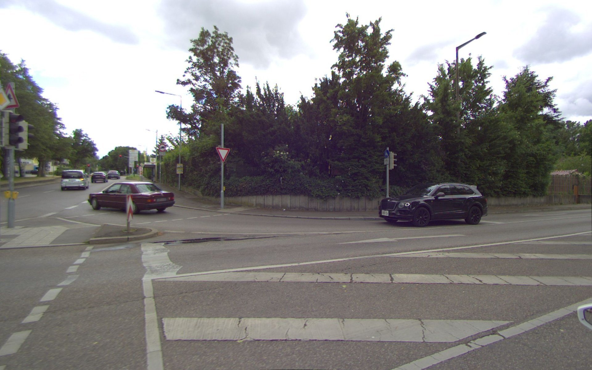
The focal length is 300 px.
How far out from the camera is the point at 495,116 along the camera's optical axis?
21349mm

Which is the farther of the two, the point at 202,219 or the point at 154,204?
the point at 154,204

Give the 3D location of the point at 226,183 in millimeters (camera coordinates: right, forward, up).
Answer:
(-4205, 17724, 181)

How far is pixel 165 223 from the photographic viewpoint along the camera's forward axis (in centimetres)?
1019

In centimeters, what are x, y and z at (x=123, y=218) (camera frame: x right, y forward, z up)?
(-616, 1073, -107)

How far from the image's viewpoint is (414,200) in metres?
12.0

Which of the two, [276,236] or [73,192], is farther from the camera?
[73,192]

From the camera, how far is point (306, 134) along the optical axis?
55.7 ft

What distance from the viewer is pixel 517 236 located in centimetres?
899

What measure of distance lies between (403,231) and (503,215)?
979 centimetres

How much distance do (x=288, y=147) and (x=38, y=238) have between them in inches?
461

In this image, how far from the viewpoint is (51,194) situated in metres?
19.3

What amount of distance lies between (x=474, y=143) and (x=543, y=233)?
45.2 feet

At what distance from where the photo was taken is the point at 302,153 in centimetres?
1856

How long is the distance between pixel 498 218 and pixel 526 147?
12683 mm

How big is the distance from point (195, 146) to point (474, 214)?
54.1ft

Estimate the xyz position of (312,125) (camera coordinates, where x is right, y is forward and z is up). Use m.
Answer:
(0.78, 17.15, 3.34)

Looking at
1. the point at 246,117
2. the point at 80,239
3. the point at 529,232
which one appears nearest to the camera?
the point at 80,239

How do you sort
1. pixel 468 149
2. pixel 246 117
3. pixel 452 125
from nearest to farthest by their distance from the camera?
pixel 246 117 → pixel 452 125 → pixel 468 149

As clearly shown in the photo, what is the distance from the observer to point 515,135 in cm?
2243

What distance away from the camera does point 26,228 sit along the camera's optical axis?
8.27 meters

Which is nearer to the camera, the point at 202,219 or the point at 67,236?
the point at 67,236

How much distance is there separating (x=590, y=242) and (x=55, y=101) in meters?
39.5
